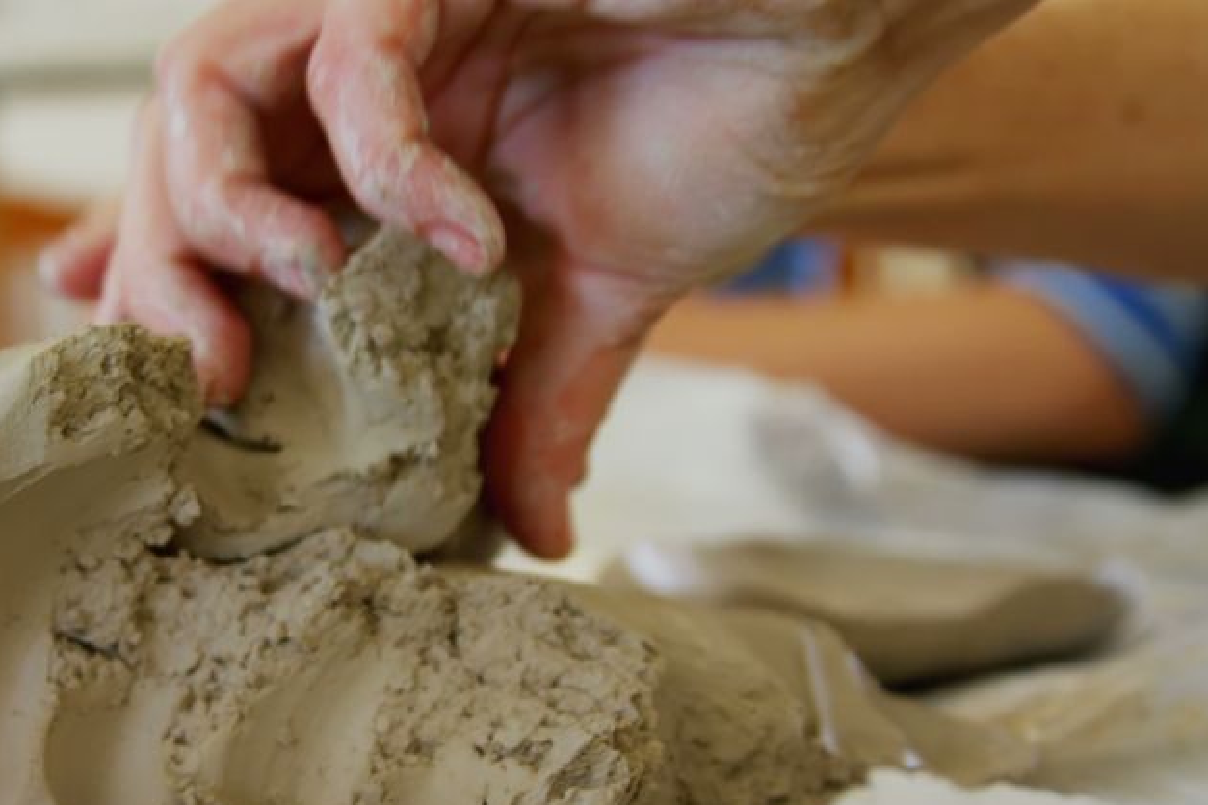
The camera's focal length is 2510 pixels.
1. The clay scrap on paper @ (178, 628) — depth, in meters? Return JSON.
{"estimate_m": 0.487}
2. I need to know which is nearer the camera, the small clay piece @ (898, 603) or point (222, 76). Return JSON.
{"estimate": "point (222, 76)"}
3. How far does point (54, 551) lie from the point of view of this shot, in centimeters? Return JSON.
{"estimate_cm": 48.2}
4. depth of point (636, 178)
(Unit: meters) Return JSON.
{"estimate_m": 0.531}
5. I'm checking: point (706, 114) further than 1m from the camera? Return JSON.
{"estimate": false}
